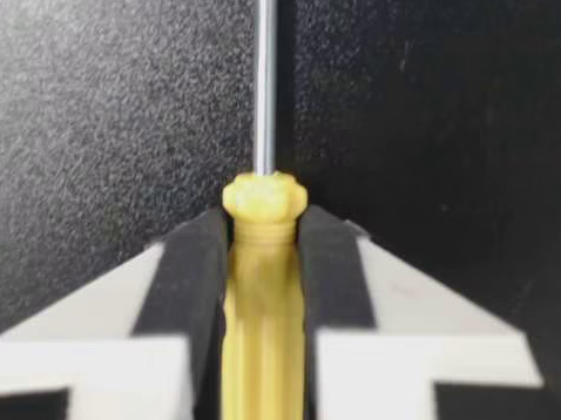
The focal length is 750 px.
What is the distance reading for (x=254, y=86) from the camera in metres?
0.153

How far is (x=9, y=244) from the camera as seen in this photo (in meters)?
0.170

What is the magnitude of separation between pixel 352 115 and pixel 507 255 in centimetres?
4.5

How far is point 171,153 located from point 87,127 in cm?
1.9

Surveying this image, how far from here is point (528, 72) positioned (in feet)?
0.506

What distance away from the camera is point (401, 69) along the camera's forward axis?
0.510 ft

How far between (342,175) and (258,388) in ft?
0.175

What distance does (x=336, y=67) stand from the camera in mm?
156

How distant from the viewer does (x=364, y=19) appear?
0.503ft

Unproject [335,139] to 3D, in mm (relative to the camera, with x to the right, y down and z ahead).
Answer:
(12, -15, 159)

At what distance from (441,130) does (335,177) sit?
2.4 cm

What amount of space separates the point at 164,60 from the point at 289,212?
54 mm

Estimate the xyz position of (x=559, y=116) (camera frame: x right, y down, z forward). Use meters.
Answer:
(0.057, -0.019, 0.156)

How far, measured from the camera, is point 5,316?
0.573ft

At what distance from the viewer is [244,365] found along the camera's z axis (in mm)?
128

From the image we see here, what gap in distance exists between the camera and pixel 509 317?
16.8 centimetres

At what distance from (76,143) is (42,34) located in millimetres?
24

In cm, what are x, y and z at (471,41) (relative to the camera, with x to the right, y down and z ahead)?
(3.8, -3.4, 15.3)
